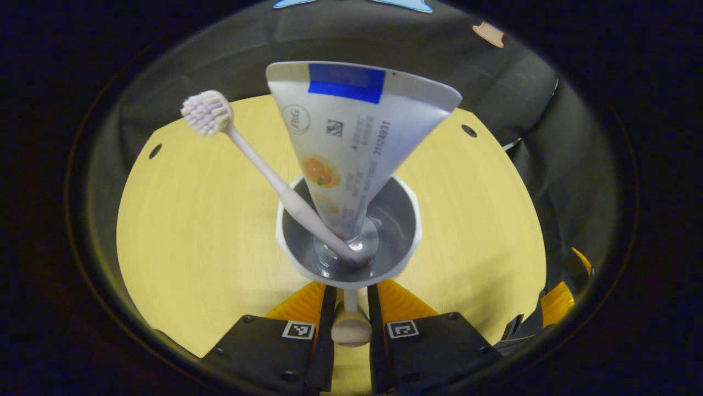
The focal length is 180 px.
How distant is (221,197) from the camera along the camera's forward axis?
234 mm

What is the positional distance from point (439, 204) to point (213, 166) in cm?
42.8

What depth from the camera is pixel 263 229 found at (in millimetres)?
223

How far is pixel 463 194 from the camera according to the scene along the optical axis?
0.296m

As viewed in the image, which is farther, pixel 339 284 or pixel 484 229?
pixel 484 229

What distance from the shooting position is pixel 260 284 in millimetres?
186

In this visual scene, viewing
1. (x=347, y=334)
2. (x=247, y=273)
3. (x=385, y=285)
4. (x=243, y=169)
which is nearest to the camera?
(x=347, y=334)

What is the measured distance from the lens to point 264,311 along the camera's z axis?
0.168m

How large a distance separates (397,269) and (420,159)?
0.296 meters

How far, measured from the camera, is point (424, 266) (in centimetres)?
22.5

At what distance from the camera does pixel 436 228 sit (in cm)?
25.6

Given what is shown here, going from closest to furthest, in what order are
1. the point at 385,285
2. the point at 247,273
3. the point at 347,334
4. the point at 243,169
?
1. the point at 347,334
2. the point at 385,285
3. the point at 247,273
4. the point at 243,169

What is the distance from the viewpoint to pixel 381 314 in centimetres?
7.8

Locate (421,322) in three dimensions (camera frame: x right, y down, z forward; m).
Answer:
(0.036, 0.069, 0.063)

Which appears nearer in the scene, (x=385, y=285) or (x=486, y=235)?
(x=385, y=285)

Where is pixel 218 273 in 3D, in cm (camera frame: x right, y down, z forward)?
(-18.9, 11.7, 17.8)

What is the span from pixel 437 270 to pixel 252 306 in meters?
0.271

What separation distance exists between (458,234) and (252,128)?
47.5 cm

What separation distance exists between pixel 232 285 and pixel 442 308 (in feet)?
1.012

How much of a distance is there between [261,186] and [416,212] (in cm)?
24.1

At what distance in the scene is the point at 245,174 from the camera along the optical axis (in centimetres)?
26.0

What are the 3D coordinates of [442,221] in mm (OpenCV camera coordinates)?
(154, 39, 263)

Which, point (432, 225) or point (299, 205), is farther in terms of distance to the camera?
point (432, 225)
